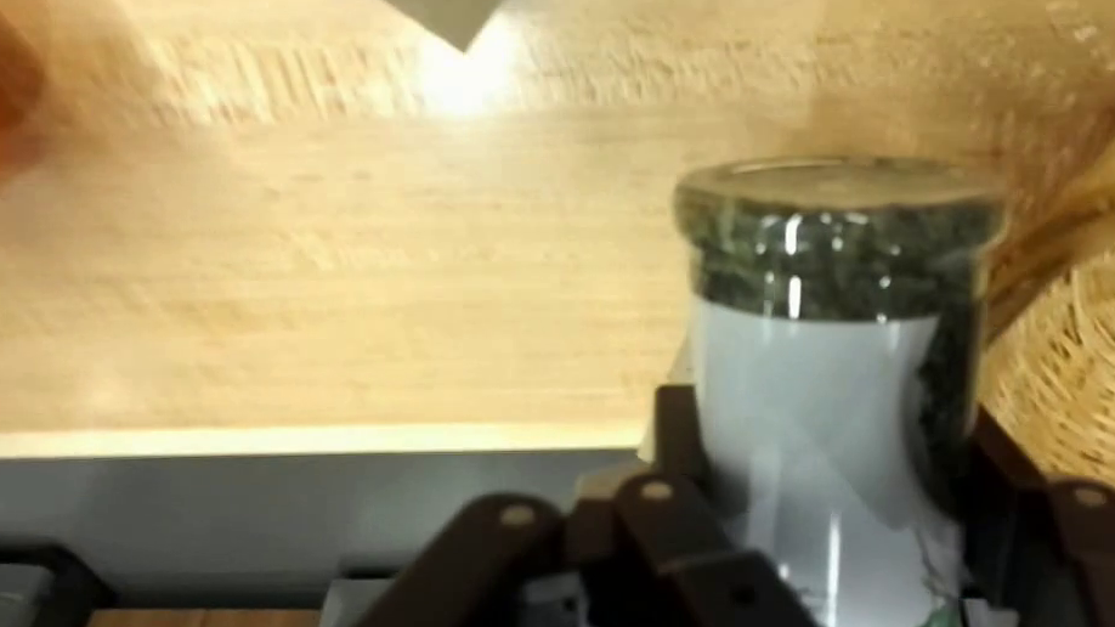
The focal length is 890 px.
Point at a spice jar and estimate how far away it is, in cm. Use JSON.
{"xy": [837, 274], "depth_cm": 12.1}
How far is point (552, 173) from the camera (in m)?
0.25
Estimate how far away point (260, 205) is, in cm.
26.5
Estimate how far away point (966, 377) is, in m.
0.14
